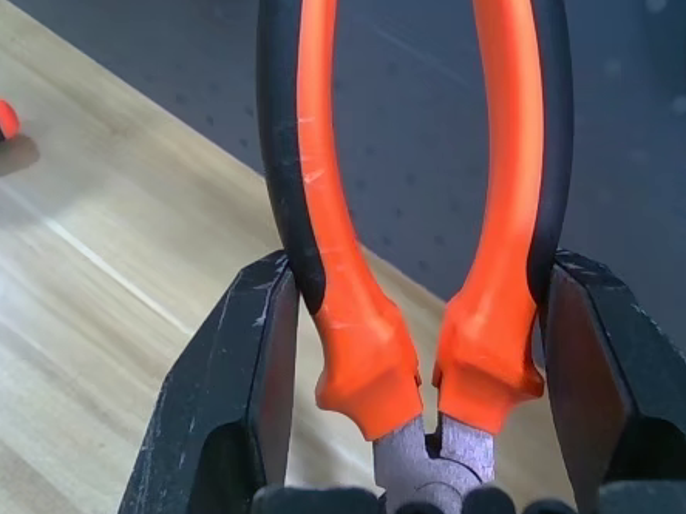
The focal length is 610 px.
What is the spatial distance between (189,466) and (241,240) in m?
0.252

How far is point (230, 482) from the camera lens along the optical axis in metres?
0.083

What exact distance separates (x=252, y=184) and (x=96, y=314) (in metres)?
0.110

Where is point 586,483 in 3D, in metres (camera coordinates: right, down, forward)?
(0.037, 0.034, 0.091)

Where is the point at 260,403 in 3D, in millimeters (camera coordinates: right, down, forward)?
(-11, 20, 85)

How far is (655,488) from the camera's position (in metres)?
0.062

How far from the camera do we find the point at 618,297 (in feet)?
0.317

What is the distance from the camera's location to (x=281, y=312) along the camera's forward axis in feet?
0.345

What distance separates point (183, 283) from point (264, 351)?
0.219m

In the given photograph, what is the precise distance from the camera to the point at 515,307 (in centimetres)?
10.8

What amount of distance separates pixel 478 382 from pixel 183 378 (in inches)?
2.06

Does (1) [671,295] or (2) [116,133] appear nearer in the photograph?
(1) [671,295]

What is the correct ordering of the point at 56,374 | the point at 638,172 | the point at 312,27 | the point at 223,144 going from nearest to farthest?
the point at 312,27
the point at 638,172
the point at 56,374
the point at 223,144

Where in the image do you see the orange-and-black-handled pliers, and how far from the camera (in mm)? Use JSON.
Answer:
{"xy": [507, 142], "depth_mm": 106}

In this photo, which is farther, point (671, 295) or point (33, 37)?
point (33, 37)

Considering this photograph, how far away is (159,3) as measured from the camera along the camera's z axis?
31.1cm

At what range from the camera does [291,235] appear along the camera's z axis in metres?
0.112

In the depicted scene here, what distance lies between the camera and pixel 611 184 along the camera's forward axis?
0.719ft
